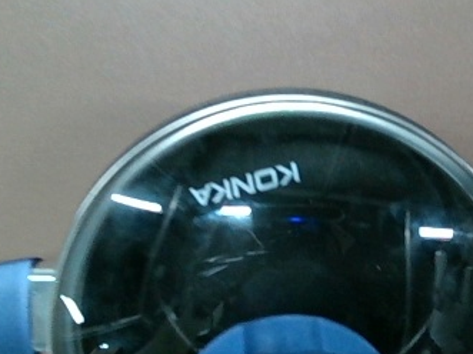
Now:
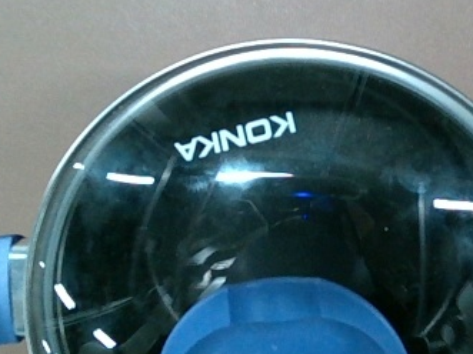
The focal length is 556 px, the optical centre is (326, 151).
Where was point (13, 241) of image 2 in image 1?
[33, 264]
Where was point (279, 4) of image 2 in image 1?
[281, 39]
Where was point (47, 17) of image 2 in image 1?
[61, 47]
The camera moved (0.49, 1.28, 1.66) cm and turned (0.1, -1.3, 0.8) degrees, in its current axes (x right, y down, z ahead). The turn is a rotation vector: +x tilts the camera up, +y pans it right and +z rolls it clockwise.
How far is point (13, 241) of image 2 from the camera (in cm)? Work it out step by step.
Same point in image 1: (33, 264)
Lens distortion: small
With the camera's turn undone = (33, 264) rotated by (-0.1, 1.3, -0.8) degrees = (50, 268)
Parallax in x = 50 - 13 = 37 px
Pixels from centre = 50 - 326 = -276 px
Depth = (focal length * move right - pixels from centre * move ahead) / parallax = (556 * 0.49 - (-276) * 1.66) / 37 = (272.44 - (-458.16)) / 37 = 730.6 / 37 = 19.7 cm
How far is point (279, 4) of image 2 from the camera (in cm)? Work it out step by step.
Same point in image 1: (281, 39)
Lens distortion: small
With the camera's turn undone = (281, 39) rotated by (-0.1, 1.3, -0.8) degrees = (292, 41)
Parallax in y = 41 - 4 = 37 px
Pixels from centre = 41 - 151 = -110 px
Depth = (focal length * move down - pixels from centre * move ahead) / parallax = (556 * 1.28 - (-110) * 1.66) / 37 = (711.68 - (-182.6)) / 37 = 894.28 / 37 = 24.2 cm
